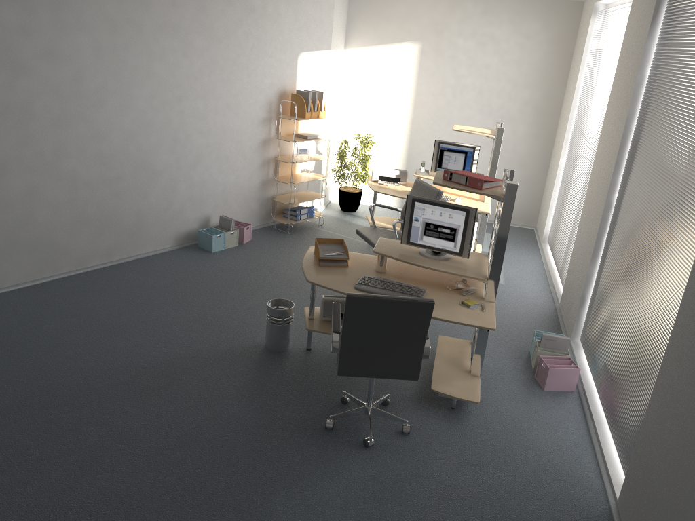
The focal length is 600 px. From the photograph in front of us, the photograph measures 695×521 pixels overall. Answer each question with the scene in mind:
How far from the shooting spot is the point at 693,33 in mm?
3602

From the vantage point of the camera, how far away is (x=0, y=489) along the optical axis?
10.2 feet

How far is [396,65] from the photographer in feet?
27.0

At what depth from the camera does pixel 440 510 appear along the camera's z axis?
3.27 m

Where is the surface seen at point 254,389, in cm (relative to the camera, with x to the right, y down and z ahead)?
(-65, 89, 418)

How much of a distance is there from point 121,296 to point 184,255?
114 centimetres

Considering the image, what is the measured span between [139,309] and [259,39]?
10.9ft

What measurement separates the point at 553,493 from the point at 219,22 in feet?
17.3

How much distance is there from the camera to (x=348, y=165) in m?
8.23

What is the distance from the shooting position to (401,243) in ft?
14.8

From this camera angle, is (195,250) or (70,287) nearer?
(70,287)

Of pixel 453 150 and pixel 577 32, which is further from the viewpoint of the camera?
pixel 577 32

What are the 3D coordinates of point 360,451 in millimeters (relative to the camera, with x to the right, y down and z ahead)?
(81, 1163, 3665)

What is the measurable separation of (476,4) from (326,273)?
203 inches

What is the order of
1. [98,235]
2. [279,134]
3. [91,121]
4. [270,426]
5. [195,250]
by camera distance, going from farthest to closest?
[279,134]
[195,250]
[98,235]
[91,121]
[270,426]

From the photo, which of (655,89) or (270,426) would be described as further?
(655,89)

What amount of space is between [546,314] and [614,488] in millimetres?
2497

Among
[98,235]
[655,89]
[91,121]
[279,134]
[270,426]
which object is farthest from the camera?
[279,134]

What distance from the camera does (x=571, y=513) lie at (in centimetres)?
334

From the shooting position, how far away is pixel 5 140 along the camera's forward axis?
192 inches

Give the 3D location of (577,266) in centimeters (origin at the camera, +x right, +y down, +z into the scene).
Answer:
(208, 5, 545)

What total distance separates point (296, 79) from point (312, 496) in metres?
5.28

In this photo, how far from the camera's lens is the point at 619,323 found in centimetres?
414
